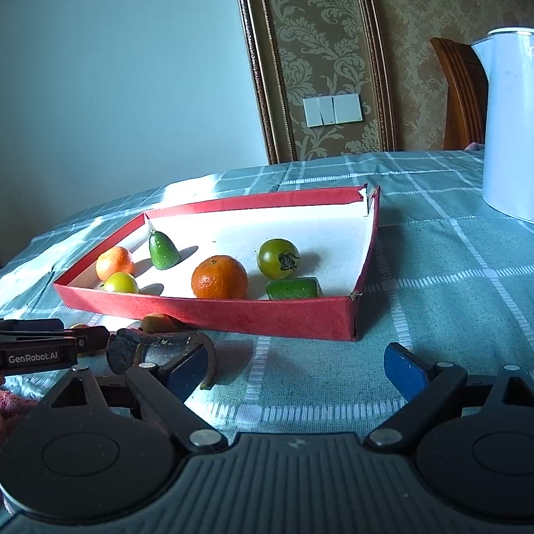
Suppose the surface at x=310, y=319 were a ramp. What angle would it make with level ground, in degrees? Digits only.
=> 85
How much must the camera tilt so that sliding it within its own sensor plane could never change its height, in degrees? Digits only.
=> 60
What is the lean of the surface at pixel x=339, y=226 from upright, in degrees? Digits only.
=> 87
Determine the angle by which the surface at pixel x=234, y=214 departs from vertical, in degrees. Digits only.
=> 22
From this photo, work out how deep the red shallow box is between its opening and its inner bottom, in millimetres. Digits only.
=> 32
